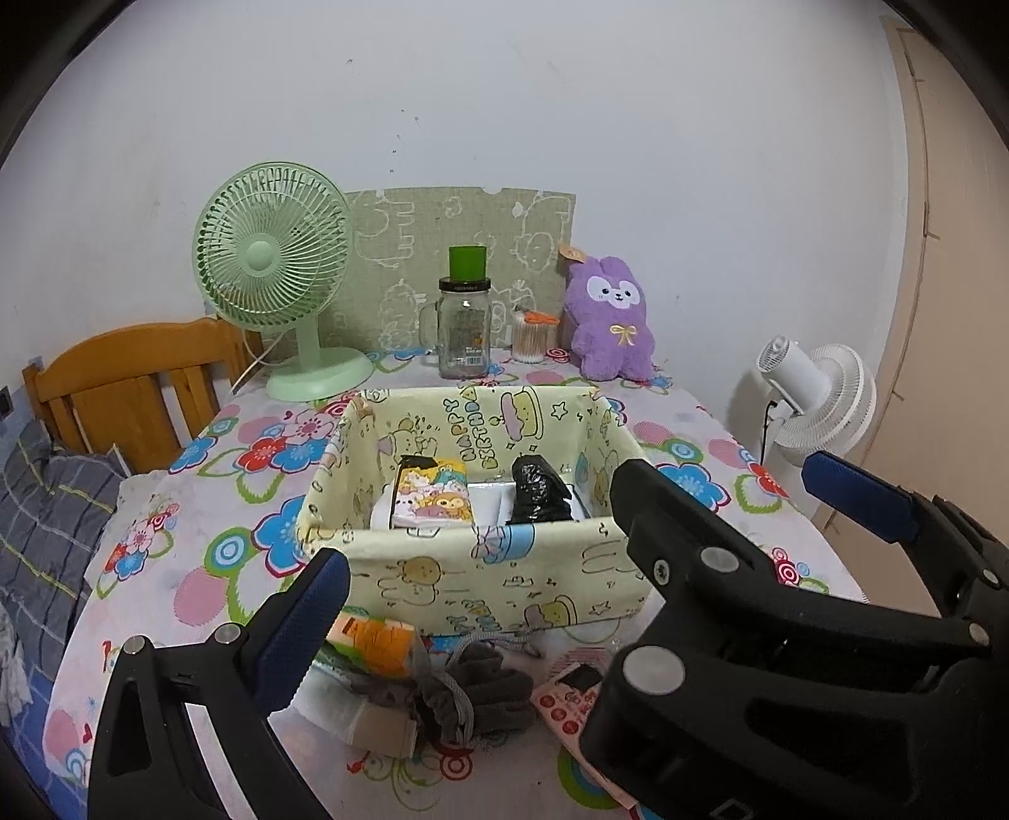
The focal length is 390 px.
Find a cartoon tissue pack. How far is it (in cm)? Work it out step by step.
Position in the image: (432, 497)
Edges: (393, 492), (467, 490)
Apparent span = √((467 - 393)² + (492 - 490)²) = 74 px
True span ≈ 4.8 cm
Distance = focal length × true span / apparent span = 390 × 4.8 / 74 = 25.3 cm
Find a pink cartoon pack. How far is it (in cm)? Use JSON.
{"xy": [567, 694], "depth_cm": 18.4}
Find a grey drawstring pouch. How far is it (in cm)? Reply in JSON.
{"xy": [478, 691], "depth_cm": 16.3}
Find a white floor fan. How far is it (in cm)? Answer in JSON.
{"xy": [820, 392], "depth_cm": 58.5}
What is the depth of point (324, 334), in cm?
61.6
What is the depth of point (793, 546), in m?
0.282
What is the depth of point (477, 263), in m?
0.478
